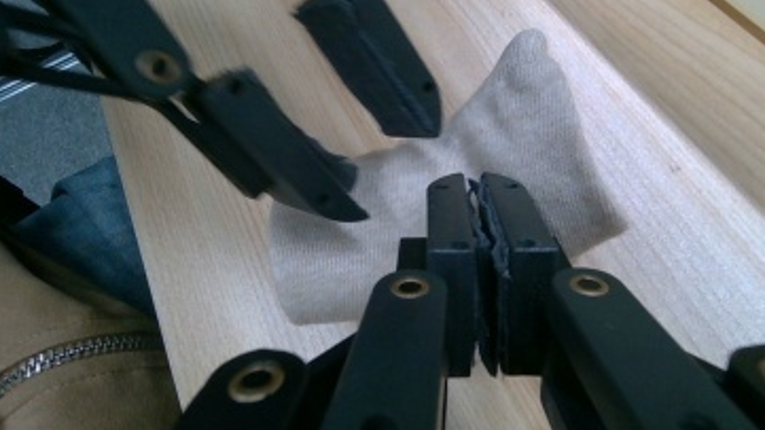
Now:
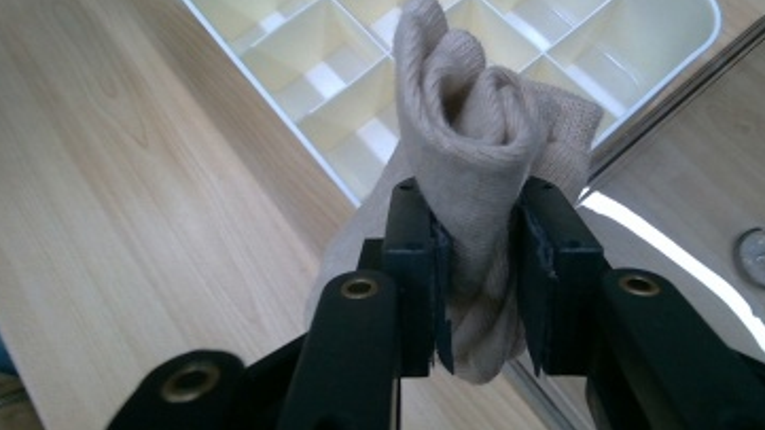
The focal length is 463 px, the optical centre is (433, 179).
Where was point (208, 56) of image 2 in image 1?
out of view
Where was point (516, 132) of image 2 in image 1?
moved
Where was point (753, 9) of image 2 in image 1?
out of view
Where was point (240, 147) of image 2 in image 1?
out of view
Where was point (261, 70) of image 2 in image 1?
out of view
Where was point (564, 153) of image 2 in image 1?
moved
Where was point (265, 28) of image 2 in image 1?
out of view
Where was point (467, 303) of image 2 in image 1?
moved
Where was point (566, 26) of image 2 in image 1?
out of view
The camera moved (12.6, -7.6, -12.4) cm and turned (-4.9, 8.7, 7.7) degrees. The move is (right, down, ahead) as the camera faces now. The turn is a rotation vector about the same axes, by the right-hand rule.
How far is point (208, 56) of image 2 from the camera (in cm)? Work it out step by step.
Same point in image 1: out of view, so can't triangulate
Depth by eye ≈ 32.3 cm
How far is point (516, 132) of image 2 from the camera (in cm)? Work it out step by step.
Same point in image 1: it moved, so can't triangulate
Depth by eye ≈ 8.2 cm
